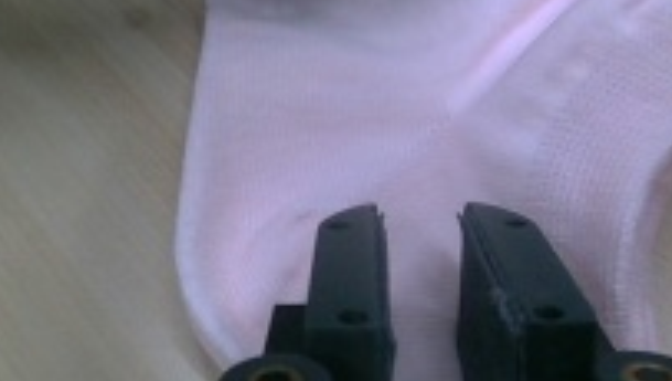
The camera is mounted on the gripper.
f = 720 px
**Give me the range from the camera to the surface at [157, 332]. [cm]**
I'd say 11.8 cm.

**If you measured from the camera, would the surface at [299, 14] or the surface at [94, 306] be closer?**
The surface at [94, 306], I think.

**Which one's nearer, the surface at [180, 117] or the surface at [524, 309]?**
The surface at [524, 309] sits closer.

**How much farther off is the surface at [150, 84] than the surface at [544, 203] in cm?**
Estimated 5.2 cm.

